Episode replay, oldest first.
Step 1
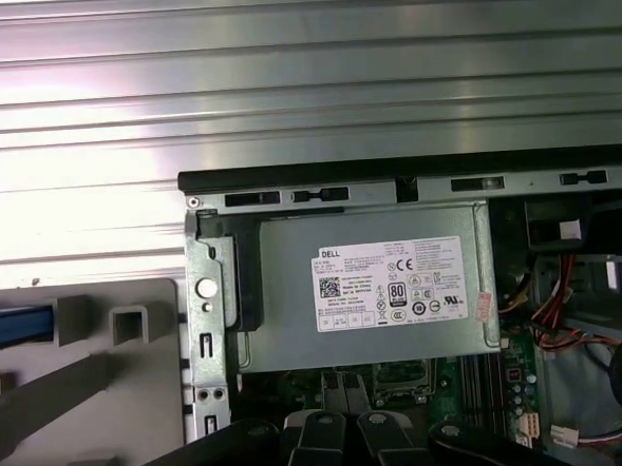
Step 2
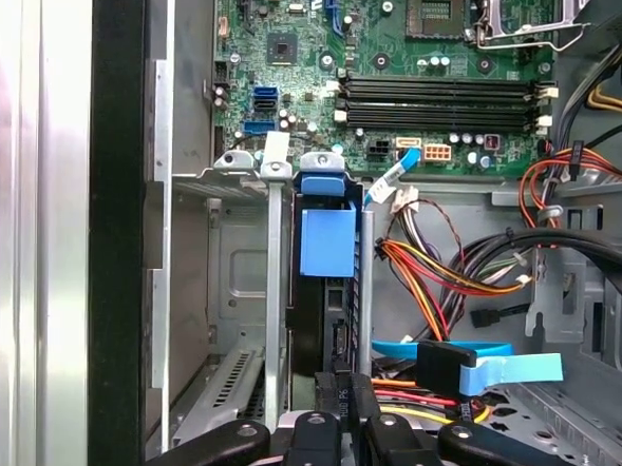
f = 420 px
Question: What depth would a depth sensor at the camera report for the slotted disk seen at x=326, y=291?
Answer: 0.168 m

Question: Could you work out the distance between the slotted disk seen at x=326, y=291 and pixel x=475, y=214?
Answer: 0.191 m

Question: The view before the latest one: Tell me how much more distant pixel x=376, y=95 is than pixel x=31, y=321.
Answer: 0.077 m

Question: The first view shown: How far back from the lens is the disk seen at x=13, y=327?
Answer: 0.284 m

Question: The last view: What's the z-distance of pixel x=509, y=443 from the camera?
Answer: 0.096 m

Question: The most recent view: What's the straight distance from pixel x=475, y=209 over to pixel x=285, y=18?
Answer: 0.199 m

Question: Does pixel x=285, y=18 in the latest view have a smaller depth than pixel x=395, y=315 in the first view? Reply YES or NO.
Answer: NO

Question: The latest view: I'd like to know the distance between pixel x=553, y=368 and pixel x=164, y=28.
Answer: 0.173 m

